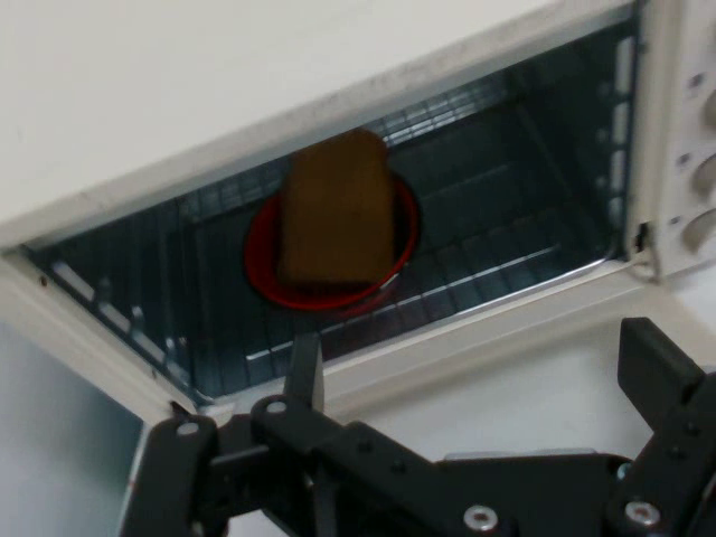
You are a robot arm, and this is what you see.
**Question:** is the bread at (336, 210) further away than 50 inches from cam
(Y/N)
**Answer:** N

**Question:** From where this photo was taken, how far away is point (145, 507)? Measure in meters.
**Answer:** Roughly 0.11 meters

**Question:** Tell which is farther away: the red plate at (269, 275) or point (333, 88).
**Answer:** The red plate at (269, 275)

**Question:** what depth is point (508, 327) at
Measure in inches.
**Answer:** Roughly 22 inches

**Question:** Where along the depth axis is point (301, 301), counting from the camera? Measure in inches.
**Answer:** Roughly 24 inches

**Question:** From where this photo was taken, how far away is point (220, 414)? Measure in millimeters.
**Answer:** Roughly 550 millimeters

